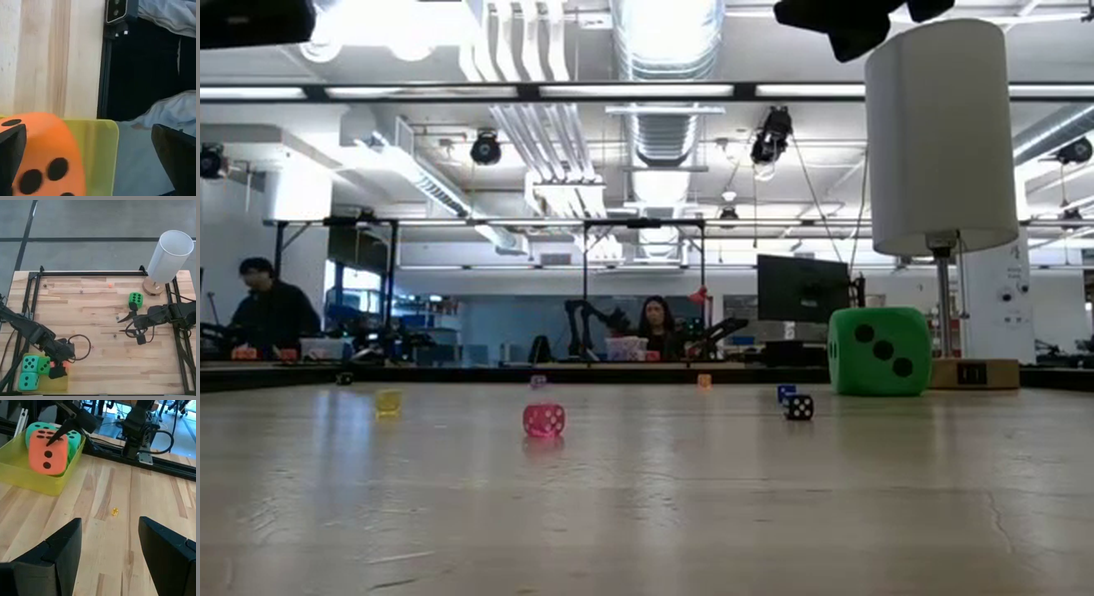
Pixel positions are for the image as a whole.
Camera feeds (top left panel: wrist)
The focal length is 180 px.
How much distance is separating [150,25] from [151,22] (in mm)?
19

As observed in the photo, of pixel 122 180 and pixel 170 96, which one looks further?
pixel 122 180

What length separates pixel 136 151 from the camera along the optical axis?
1622 mm

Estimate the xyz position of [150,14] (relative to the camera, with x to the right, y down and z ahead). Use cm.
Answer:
(18.6, -30.5, 67.3)

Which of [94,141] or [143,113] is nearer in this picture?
[94,141]

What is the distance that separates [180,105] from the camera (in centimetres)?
61.5

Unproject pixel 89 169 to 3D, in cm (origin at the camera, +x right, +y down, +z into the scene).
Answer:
(-1.5, 11.7, 28.9)

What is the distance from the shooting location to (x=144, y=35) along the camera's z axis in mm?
641

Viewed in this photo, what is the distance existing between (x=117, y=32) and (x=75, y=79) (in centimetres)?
10.3

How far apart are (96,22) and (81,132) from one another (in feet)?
0.618

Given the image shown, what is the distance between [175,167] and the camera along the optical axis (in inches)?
3.61

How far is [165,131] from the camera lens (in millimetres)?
100

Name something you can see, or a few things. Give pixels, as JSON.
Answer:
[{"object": "orange die", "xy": [29, 158]}]

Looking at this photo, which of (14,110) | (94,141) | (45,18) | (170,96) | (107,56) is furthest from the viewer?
(170,96)

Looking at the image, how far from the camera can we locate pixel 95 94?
308mm

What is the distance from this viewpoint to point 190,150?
8.2cm

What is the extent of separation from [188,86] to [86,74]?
1.574 ft

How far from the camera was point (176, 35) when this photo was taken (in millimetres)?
679
